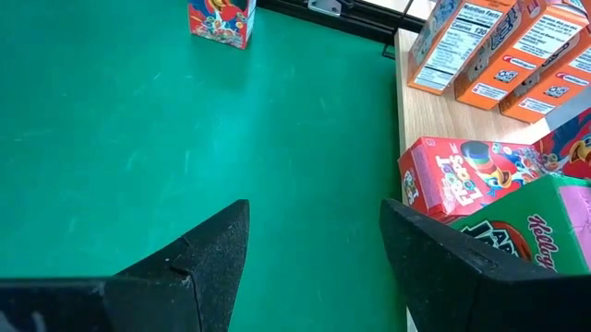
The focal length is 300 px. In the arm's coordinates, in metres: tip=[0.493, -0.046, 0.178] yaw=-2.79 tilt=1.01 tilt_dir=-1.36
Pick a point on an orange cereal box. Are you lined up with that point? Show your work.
Orange cereal box: pixel (560, 78)
Spot straight below the gripper: (263, 306)
Offset right in the image ≈ 0.279 m
Offset up in the image ≈ 0.201 m
Image right, in the arm's axes = (cos(yaw), sin(yaw)) = (cos(-2.79), sin(-2.79)) = (-0.939, -0.344)
Image up, in the arm's axes = (-sin(yaw), cos(yaw)) = (0.344, -0.939)
Move = offset right × image right + offset up × image up = 0.279 × (-0.939, -0.344) + 0.201 × (0.344, -0.939) = (-0.193, -0.285) m
New position = tip + move = (0.493, -0.046) + (-0.193, -0.285) = (0.300, -0.331) m
Distance to move = √((-0.193)² + (-0.285)²) = 0.344 m
Lined up (within 0.02 m)? 0.344 ≥ 0.02, so no
